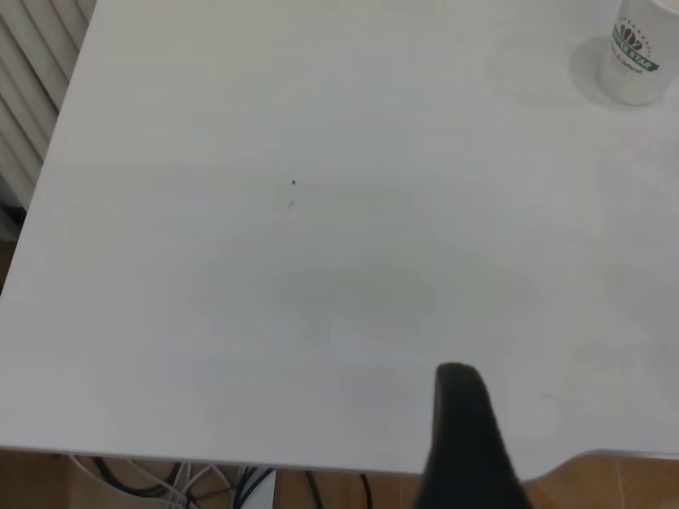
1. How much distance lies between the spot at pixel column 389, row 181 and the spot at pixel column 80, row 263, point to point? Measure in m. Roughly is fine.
0.27 m
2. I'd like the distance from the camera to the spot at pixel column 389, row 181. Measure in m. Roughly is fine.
0.57 m
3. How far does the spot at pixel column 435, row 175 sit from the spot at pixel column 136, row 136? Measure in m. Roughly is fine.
0.27 m
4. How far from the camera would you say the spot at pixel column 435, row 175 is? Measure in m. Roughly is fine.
0.57 m
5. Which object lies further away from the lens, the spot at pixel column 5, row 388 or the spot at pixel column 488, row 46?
the spot at pixel column 488, row 46
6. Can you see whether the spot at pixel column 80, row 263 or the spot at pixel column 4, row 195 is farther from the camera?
the spot at pixel column 4, row 195
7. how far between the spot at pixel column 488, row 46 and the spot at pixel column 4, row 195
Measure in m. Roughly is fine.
1.06 m
